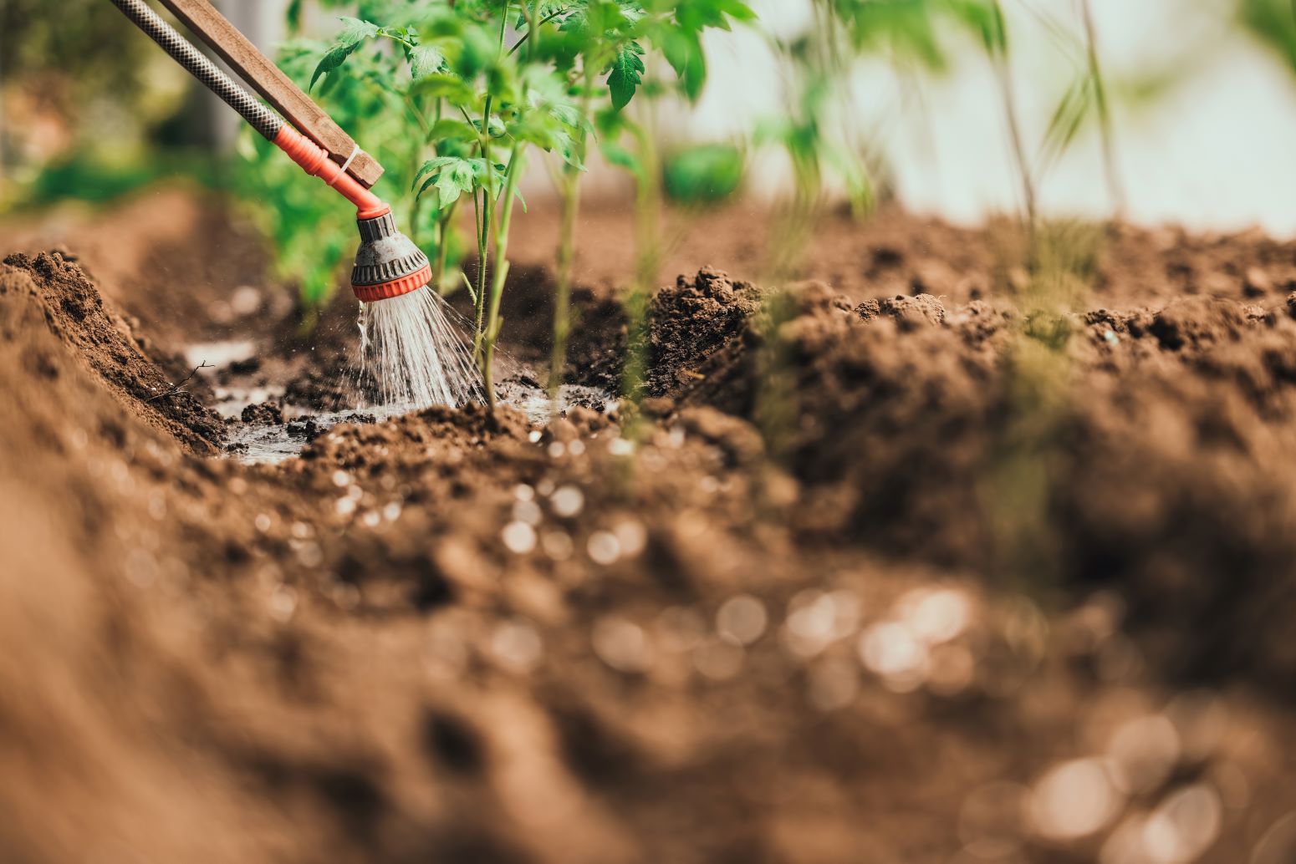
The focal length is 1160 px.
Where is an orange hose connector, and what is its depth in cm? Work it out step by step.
Location: (329, 172)
Edges: (279, 131), (384, 216)
Size in the image = √((384 - 279)² + (216 - 131)²) = 135 px
Real size ≈ 9.5 cm
Depth = focal length · real size / size in the image = 1160 · 9.5 / 135 = 81.6 cm
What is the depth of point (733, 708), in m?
0.510
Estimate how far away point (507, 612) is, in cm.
56.3
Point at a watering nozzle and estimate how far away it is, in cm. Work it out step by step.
Location: (374, 221)
Edges: (288, 126), (410, 291)
Size in the image = √((410 - 288)² + (291 - 126)²) = 205 px
Real size ≈ 14.4 cm
Depth = focal length · real size / size in the image = 1160 · 14.4 / 205 = 81.5 cm
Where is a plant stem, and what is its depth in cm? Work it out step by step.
Location: (567, 249)
Edges: (556, 409), (587, 65)
Size in the image = √((587 - 556)² + (409 - 65)²) = 345 px
Real size ≈ 22.7 cm
Depth = focal length · real size / size in the image = 1160 · 22.7 / 345 = 76.3 cm
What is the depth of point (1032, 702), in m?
0.502
